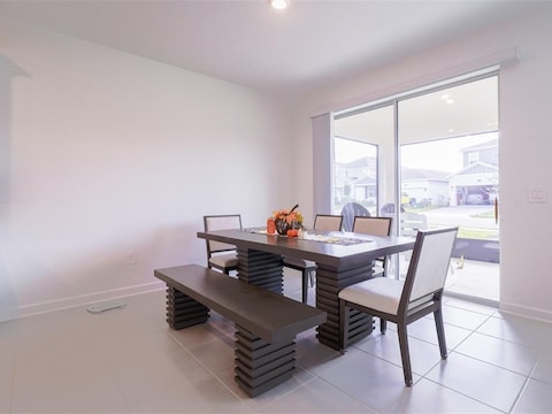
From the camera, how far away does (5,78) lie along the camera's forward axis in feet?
9.47

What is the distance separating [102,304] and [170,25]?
9.01 feet

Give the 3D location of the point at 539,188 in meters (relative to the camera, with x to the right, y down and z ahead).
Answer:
(2.28, -0.16, 2.25)

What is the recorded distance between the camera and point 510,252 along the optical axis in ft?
8.04

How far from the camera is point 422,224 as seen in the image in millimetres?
3528

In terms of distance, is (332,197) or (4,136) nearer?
(4,136)

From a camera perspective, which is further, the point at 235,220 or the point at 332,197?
the point at 332,197

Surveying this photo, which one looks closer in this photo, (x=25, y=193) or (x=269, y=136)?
(x=25, y=193)

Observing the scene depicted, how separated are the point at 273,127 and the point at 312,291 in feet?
8.58

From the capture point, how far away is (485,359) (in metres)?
1.75

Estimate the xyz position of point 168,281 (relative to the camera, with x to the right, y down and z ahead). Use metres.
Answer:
(-0.83, 0.59, 2.47)

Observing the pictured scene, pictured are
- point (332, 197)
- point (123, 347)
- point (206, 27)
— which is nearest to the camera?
point (123, 347)

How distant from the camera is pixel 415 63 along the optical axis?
121 inches

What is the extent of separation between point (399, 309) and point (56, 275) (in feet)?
10.3

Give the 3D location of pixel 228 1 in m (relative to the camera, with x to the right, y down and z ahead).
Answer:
(-0.36, -1.66, 2.44)

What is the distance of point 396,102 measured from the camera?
3.45 meters

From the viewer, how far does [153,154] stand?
358 cm

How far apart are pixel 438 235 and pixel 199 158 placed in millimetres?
3079

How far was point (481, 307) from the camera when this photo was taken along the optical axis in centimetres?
260

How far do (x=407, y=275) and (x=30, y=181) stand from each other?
3324 millimetres

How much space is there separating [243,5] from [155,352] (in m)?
2.73

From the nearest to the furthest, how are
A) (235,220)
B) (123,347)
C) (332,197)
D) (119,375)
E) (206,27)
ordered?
(119,375), (123,347), (206,27), (235,220), (332,197)

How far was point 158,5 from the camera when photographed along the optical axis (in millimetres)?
2549
